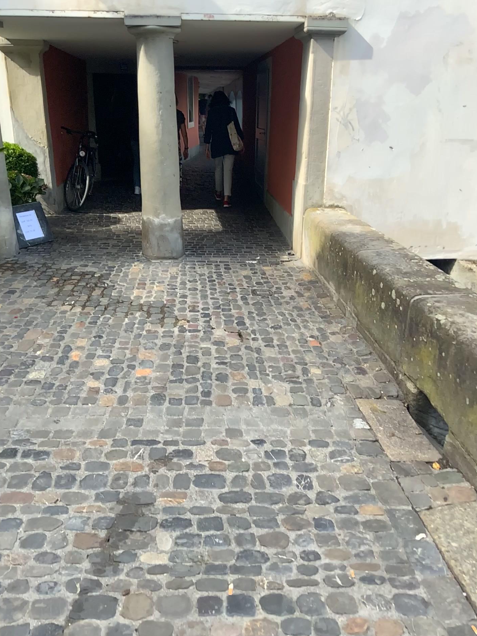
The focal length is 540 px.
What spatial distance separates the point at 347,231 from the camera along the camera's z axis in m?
4.64

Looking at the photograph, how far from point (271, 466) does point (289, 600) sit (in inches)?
28.7

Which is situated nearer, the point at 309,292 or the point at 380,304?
the point at 380,304

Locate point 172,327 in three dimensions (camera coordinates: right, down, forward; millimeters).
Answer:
(-486, 71, 3985)

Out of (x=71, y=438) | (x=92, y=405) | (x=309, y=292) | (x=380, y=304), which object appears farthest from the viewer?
(x=309, y=292)

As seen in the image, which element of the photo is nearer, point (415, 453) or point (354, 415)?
point (415, 453)

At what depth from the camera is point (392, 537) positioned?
2149 mm

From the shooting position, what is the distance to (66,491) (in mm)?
2282

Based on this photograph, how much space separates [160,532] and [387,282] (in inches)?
82.1

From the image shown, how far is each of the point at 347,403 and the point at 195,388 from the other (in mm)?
887

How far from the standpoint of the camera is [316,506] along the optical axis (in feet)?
7.49

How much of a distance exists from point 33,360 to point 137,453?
1267 millimetres

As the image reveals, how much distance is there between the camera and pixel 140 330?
12.9 feet

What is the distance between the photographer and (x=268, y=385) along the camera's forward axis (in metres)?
3.25

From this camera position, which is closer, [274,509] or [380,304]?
[274,509]

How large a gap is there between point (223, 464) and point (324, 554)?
653mm

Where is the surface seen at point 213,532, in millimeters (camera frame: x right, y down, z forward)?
(-98, 838, 2116)

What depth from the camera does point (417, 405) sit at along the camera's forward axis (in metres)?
3.29

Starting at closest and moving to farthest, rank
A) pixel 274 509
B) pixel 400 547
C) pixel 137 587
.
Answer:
pixel 137 587 → pixel 400 547 → pixel 274 509

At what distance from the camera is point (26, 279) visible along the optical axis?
495 centimetres

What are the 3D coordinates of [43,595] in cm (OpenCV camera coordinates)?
(-65, 92, 180)

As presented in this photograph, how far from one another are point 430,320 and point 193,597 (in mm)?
1770

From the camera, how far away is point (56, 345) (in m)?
3.65
